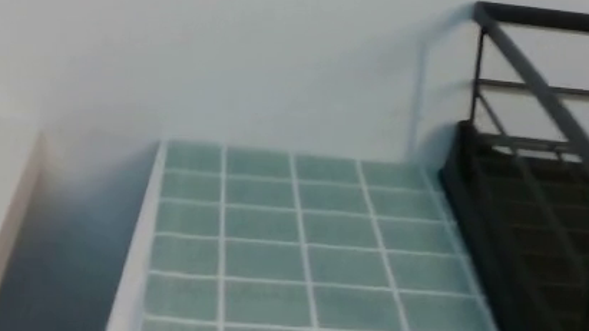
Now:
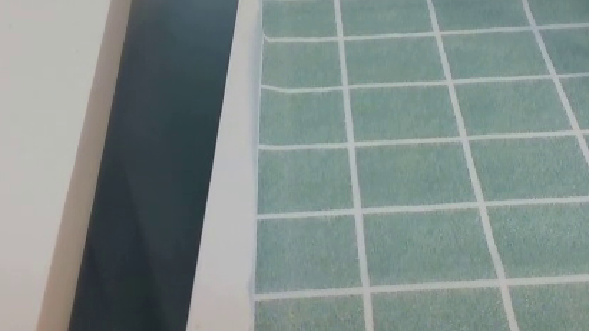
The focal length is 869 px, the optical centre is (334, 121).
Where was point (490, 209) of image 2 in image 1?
out of view
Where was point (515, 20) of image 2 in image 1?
[390, 325]
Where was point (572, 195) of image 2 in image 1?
out of view
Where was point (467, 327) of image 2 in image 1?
out of view
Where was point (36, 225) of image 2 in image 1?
out of view
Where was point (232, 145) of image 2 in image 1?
out of view
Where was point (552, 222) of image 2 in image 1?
out of view
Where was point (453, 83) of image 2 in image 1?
out of view
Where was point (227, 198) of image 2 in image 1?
out of view
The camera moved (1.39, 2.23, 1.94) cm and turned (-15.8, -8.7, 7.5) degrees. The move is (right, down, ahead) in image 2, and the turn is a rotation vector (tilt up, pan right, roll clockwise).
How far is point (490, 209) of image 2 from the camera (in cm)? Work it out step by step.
Match in image 1: out of view, so can't triangulate
Depth ≈ 34.0 cm
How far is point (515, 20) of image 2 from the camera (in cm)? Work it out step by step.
Match in image 1: (390, 325)
Lens distortion: small
Corrected for the turn = (390, 325) rotated by (15.8, 8.7, -7.5) degrees = (533, 66)
Parallax in y = 66 − 20 = 46 px
Pixels from centre = 66 − 121 = -55 px
Depth = (focal length × move down − pixels from centre × move ahead) / parallax = (869 × 2.23 − (-55) × 1.94) / 46 = (1937.87 − (-106.7)) / 46 = 2044.57 / 46 = 44.4 cm
